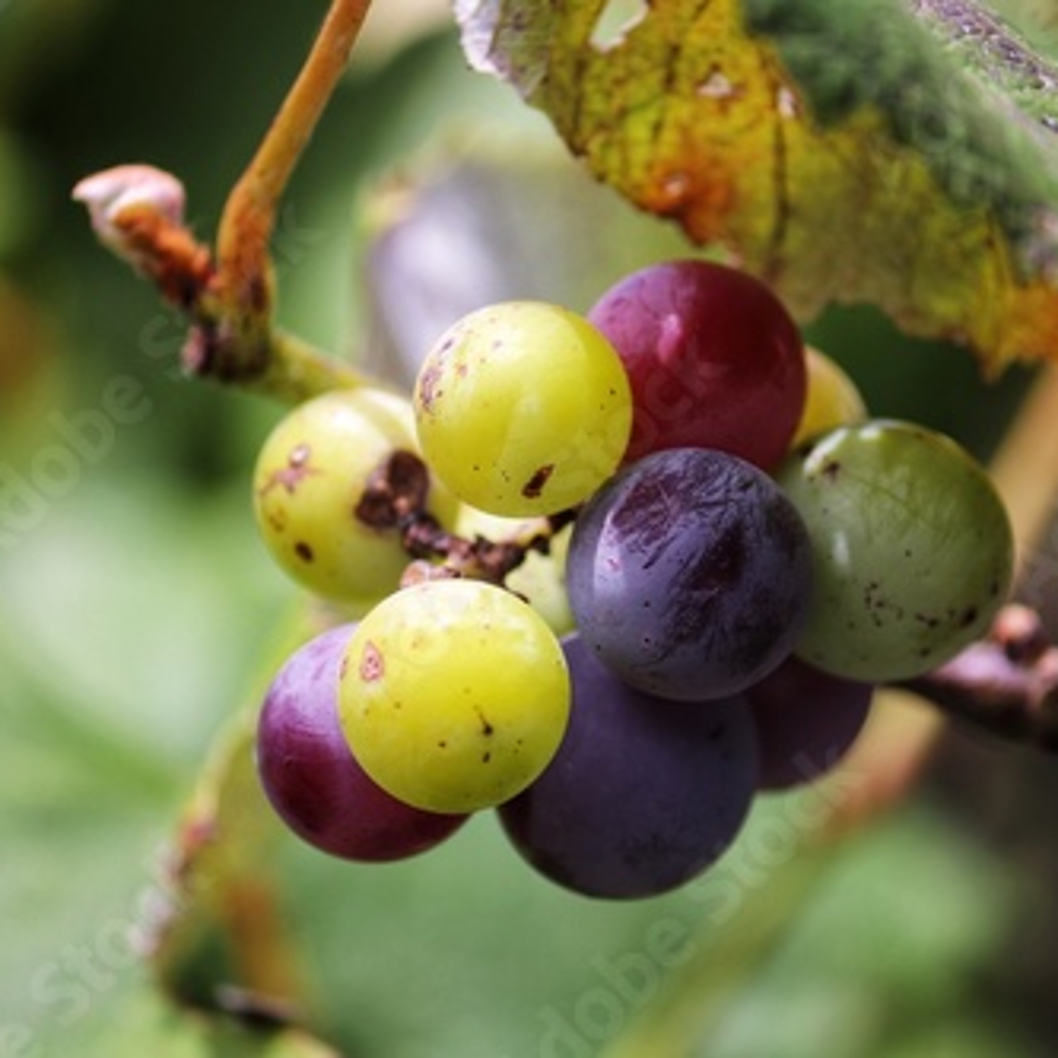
Tell me the distance from the viewpoint to the grape cluster. Round it. -> 19 cm.
Estimate the distance from the camera to the ripening grape at x=897, y=551. Round it. -> 19 cm.
Point x=805, y=192 nearer to the lens than point x=506, y=173? Reply YES or NO. -> YES.
